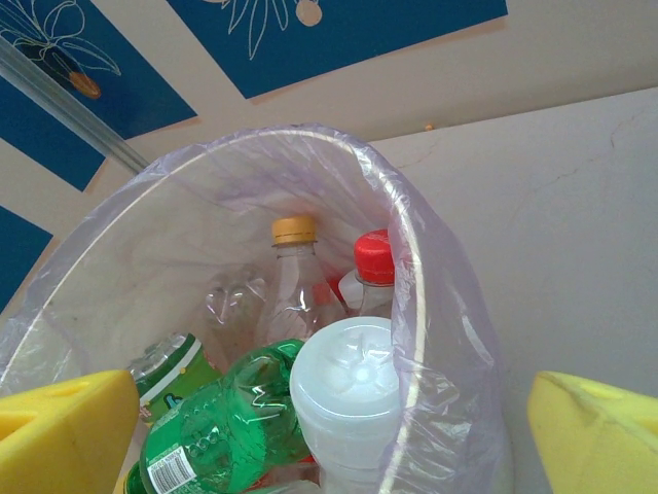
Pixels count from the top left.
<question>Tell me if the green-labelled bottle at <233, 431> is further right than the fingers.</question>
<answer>No</answer>
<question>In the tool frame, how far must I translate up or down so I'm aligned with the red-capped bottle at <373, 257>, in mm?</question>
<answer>22 mm down</answer>
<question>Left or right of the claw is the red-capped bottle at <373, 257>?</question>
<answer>Right</answer>
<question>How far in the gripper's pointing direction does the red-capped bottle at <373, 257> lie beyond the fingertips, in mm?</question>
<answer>~107 mm</answer>
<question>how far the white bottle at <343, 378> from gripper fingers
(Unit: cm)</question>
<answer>~5.6 cm</answer>
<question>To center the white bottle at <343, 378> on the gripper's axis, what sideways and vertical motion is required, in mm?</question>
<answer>4 mm right, 37 mm down</answer>
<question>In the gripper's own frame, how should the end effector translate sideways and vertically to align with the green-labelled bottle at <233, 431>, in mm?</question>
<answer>48 mm left, 99 mm down</answer>
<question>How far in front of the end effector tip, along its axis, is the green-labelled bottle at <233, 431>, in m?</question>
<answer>~0.068 m</answer>
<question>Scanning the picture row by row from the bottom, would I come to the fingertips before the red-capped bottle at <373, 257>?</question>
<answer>Yes</answer>
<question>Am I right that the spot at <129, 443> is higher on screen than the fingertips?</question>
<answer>No</answer>
